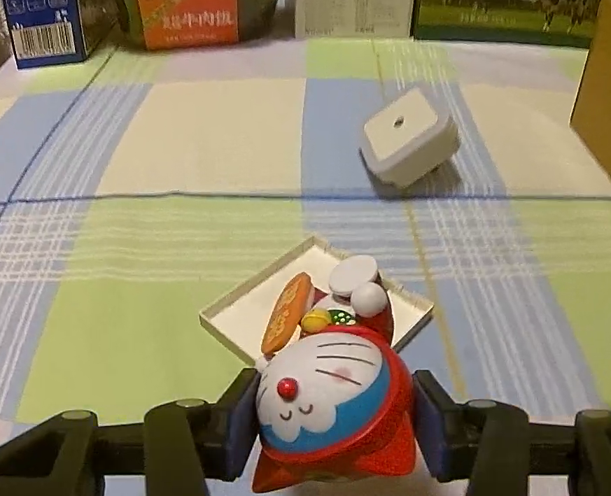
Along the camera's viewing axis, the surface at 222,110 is 42.5 cm out.
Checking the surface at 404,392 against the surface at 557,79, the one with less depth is the surface at 404,392.
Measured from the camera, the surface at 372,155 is 34.2 cm away.
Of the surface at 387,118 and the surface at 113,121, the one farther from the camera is the surface at 113,121.
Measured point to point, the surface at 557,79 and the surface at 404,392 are 49.0 cm apart.
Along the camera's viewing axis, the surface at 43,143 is 39.4 cm out.
